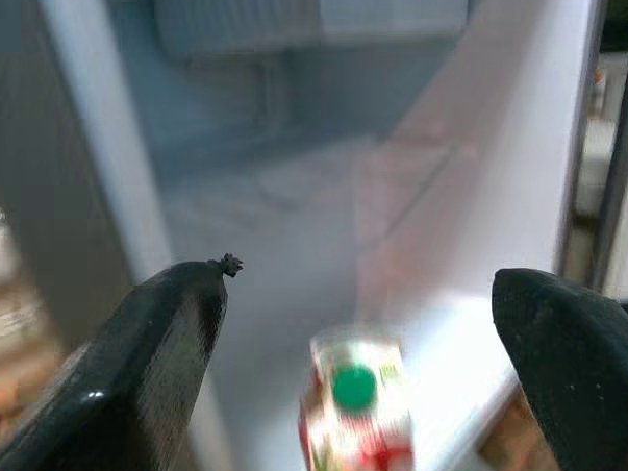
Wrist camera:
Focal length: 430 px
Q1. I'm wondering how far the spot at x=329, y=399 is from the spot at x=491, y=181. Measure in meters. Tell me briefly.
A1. The distance of the spot at x=491, y=181 from the spot at x=329, y=399 is about 0.26 m.

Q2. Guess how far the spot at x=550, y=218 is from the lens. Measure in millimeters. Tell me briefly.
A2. The camera sees the spot at x=550, y=218 at a depth of 375 mm.

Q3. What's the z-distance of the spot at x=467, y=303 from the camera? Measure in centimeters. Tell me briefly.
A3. From the lens, the spot at x=467, y=303 is about 45 cm away.

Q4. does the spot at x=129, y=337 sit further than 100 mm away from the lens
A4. no

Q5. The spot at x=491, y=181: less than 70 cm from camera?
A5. yes

